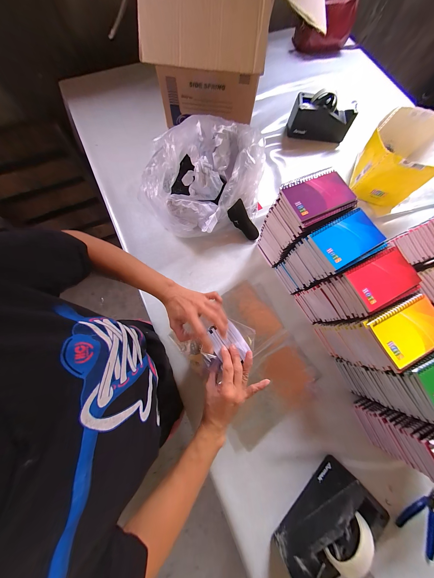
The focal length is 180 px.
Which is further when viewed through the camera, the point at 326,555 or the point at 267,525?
the point at 267,525

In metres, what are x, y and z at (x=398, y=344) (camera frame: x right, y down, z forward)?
(0.309, 0.095, 0.310)

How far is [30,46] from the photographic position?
60.6 centimetres

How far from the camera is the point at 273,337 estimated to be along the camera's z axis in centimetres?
48.6

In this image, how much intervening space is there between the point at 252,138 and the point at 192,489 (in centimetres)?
72.9

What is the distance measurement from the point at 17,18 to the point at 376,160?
45.52 inches

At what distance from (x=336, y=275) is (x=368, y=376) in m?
0.231

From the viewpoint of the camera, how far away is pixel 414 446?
31.8 cm

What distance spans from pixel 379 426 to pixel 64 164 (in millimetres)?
1466

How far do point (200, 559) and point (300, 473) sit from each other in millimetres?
1174

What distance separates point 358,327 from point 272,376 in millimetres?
234

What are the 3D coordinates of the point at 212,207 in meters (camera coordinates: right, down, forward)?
(-0.012, -0.226, 0.502)

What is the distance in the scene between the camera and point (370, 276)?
13.40 inches

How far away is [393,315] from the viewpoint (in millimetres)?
323

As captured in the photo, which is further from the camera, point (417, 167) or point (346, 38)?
point (346, 38)

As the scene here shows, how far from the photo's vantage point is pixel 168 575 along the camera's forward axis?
0.928 m

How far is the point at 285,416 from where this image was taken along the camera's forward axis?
44.5cm

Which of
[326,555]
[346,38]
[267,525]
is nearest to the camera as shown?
[326,555]

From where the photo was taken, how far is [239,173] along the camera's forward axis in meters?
0.475

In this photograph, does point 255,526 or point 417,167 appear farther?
point 417,167

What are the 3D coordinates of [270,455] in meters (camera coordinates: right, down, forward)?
(0.121, 0.381, 0.415)

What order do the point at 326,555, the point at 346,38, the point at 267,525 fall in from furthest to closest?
the point at 346,38
the point at 267,525
the point at 326,555

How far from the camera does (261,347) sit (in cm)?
47.8
